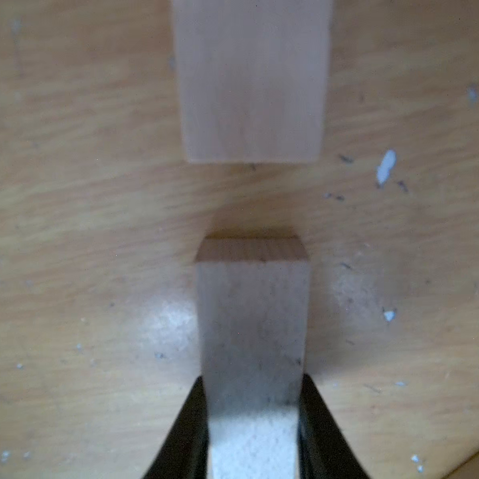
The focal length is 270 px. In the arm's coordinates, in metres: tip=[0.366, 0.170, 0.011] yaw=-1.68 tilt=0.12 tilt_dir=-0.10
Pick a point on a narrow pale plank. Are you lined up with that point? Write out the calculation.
Narrow pale plank: at (260, 320)
Spot straight below the gripper: (249, 390)
Gap right in the picture ≈ 0.003 m
Gap up in the picture ≈ 0.038 m
Picture right, in the arm's axes = (cos(yaw), sin(yaw)) = (cos(-1.68), sin(-1.68)) = (-0.109, -0.994)
Picture up, in the arm's axes = (-sin(yaw), cos(yaw)) = (0.994, -0.109)
Move = gap right * picture right + gap up * picture up = 0.003 * (-0.109, -0.994) + 0.038 * (0.994, -0.109) = (0.037, -0.007) m
New position = tip + move = (0.366, 0.170) + (0.037, -0.007) = (0.403, 0.163) m
Length of the move = sqrt(0.037^2 + (-0.007)^2) = 0.038 m
Lined up (within 0.02 m)? 0.038 >= 0.02, so no
